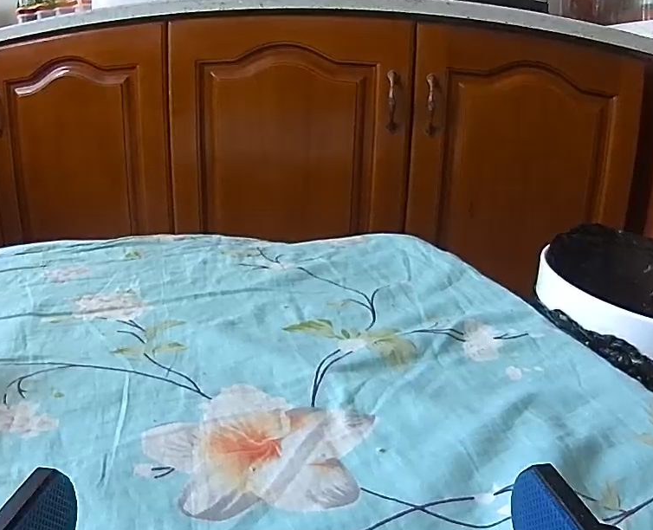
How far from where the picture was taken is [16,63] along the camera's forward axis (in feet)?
3.104

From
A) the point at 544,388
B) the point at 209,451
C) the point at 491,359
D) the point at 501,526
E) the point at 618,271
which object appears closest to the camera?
the point at 501,526

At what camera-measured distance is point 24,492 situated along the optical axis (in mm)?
86

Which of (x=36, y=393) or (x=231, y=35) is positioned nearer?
(x=36, y=393)

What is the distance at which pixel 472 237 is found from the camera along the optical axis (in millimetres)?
998

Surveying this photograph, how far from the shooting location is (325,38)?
89.0 centimetres

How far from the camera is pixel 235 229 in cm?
103.8

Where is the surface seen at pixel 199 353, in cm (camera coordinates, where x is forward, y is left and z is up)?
(31.5, 7.7, -5.3)

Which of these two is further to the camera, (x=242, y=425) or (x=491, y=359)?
(x=491, y=359)

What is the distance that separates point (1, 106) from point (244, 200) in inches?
23.48

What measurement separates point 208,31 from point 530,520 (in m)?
0.972

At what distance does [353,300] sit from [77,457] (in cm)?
23.2

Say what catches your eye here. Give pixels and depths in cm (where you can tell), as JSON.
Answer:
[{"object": "black liner", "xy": [646, 305]}, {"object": "teal flowered cloth", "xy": [314, 354], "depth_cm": 31.8}]

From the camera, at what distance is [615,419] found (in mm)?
258

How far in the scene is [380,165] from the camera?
96.6 centimetres

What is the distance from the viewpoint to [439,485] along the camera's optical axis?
8.39 inches

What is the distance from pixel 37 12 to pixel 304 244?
4.285 feet

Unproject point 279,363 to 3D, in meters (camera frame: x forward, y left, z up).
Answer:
(0.307, 0.027, -0.057)
